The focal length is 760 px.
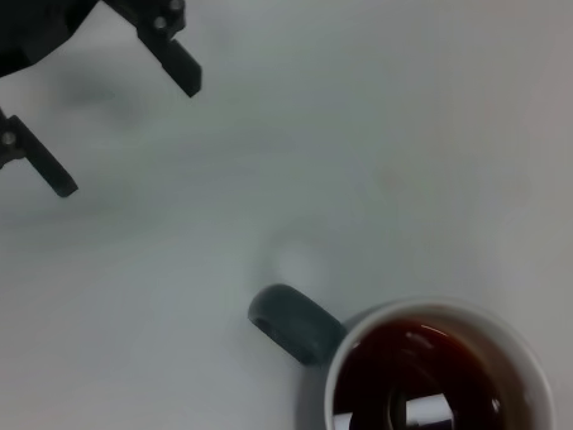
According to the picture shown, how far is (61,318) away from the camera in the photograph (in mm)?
353

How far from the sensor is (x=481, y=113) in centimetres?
39.4

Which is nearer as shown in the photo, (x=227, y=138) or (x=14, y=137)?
(x=14, y=137)

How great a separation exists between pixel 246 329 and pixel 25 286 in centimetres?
10.4

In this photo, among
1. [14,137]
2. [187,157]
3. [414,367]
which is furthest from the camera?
[187,157]

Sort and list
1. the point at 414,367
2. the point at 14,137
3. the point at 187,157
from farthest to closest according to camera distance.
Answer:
the point at 187,157
the point at 414,367
the point at 14,137

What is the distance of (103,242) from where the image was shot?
365 mm

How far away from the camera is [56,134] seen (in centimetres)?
38.1

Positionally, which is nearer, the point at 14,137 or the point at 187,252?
the point at 14,137

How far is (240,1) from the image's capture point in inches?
16.11

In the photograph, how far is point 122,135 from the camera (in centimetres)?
38.2

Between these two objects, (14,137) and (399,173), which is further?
(399,173)

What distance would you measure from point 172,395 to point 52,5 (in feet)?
0.570

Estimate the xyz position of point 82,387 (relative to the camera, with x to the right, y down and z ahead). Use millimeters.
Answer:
(-91, 77, 344)

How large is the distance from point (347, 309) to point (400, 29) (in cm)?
15.4

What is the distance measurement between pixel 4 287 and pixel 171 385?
0.297 ft

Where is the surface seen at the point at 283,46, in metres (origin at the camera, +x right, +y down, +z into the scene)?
(-0.001, -0.089, 0.402)

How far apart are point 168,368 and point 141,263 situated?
51 mm

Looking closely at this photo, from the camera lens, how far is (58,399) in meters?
0.342

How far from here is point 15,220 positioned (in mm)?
366

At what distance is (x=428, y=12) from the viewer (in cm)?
41.1

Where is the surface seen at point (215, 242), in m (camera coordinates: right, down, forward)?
(-0.034, 0.013, 0.367)

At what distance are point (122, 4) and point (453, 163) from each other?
0.181 meters
